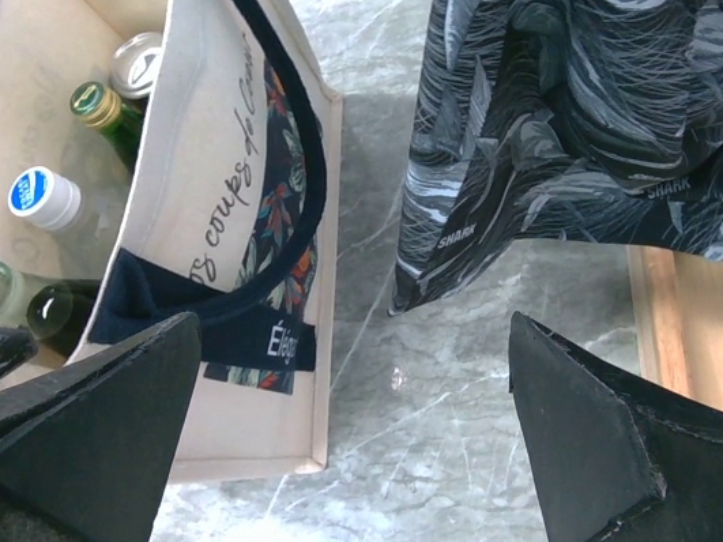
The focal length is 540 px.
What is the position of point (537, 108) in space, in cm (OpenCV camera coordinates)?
(9.2, -8.5, 27.6)

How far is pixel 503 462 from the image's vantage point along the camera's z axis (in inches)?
14.90

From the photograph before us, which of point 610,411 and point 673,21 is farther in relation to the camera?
point 673,21

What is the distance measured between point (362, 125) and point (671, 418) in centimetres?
45.0

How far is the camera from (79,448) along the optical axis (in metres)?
0.090

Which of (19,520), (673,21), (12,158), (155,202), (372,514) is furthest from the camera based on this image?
(372,514)

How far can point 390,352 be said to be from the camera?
16.68 inches

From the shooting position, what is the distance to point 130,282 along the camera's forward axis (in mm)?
209

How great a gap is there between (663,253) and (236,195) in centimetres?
27.3

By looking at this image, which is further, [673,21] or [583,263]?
[583,263]

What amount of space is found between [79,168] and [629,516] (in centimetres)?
39.6

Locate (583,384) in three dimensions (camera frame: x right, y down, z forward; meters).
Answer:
(0.040, 0.020, 0.095)

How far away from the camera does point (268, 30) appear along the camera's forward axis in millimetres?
312

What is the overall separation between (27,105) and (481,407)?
366 millimetres

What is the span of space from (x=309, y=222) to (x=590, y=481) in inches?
10.17

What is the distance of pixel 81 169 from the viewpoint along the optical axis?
37.7 cm

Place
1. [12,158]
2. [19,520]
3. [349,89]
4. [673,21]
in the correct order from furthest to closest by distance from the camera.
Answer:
[349,89], [12,158], [673,21], [19,520]

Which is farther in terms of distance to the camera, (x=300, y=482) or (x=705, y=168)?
(x=300, y=482)

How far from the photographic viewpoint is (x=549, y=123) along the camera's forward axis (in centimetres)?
29.1

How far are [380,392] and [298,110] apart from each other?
0.217 metres

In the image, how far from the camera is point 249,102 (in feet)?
0.987

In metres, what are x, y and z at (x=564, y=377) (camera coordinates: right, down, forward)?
(0.040, 0.021, 0.104)

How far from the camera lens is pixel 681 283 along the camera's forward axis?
37.8 cm
